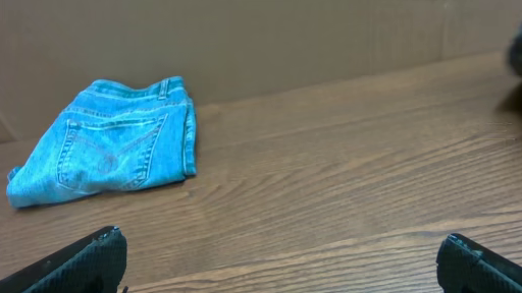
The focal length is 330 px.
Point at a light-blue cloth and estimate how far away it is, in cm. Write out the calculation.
Location: (116, 143)
Endpoints: (35, 148), (195, 122)
Size in the image = √((195 − 35)² + (148 − 122)²) = 162 px
Physical size ≈ 21.8 cm
Depth = focal length × physical size ÷ size in the image = 330 × 21.8 ÷ 162 = 44.4 cm
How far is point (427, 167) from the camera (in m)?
0.377
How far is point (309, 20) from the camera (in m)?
0.565
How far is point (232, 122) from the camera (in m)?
0.543
